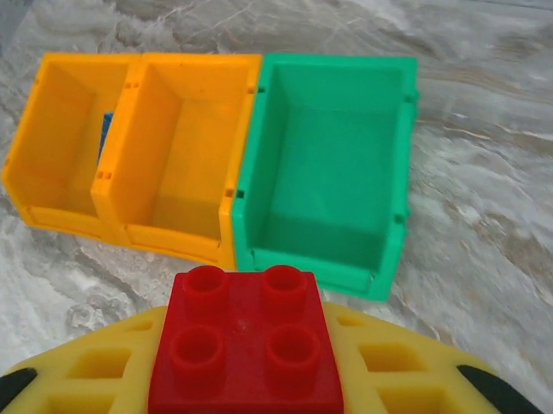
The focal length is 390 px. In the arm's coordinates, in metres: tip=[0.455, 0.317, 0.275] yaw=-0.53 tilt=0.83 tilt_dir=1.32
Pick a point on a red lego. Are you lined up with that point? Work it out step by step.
Red lego: pixel (244, 349)
Where the gripper would land if lowered vertically: (244, 324)
Offset right in the picture ≈ 0.007 m
Offset up in the picture ≈ -0.005 m
Picture right, in the arm's axes = (cos(yaw), sin(yaw)) = (cos(-0.53), sin(-0.53)) = (0.863, -0.506)
Picture up, in the arm's axes = (-sin(yaw), cos(yaw)) = (0.506, 0.863)
Move = offset right × picture right + offset up × picture up = 0.007 × (0.863, -0.506) + (-0.005) × (0.506, 0.863) = (0.004, -0.008) m
Target = tip + move = (0.455, 0.317) + (0.004, -0.008) = (0.459, 0.309) m
Length of the move = √(0.004² + (-0.008)²) = 0.009 m
Lined up (within 0.02 m)? 0.009 < 0.02, so yes
